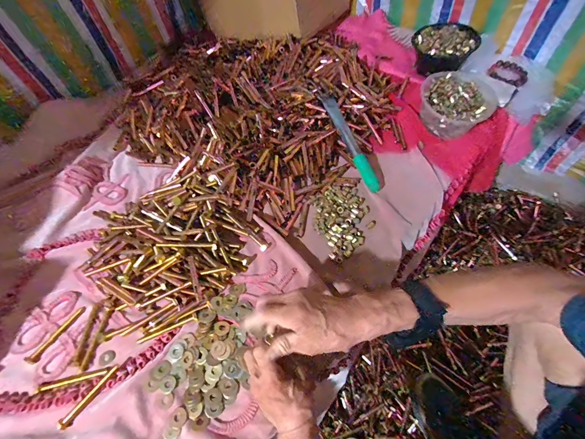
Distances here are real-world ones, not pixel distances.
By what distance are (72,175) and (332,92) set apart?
63.4cm

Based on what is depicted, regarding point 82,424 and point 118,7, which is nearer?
point 82,424

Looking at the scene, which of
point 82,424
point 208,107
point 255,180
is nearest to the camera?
point 82,424

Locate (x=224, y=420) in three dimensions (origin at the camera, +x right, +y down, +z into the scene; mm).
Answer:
(-99, 291, 412)

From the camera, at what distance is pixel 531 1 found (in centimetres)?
72.9

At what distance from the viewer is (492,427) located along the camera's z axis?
25.36 inches

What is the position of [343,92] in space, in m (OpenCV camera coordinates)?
(0.124, -0.309, 0.725)

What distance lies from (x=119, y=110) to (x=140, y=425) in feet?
2.62

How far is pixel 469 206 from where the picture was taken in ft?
3.20

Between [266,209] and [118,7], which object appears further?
[118,7]

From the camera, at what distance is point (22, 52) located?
31.48 inches

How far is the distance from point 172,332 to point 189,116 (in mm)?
532

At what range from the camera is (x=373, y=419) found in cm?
64.7

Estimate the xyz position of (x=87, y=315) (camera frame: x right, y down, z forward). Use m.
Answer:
(-0.366, 0.172, 0.516)

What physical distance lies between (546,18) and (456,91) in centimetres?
24.0

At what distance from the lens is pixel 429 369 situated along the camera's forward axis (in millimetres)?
726

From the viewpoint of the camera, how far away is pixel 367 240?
56.4 cm

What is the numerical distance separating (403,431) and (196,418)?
0.47 metres

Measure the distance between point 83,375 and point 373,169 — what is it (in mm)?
656

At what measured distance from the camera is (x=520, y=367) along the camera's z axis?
0.44 metres

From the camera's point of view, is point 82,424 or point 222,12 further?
point 222,12

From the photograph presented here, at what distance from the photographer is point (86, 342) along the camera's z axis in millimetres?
487

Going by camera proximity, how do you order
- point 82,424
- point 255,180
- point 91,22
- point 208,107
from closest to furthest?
point 82,424 → point 255,180 → point 208,107 → point 91,22
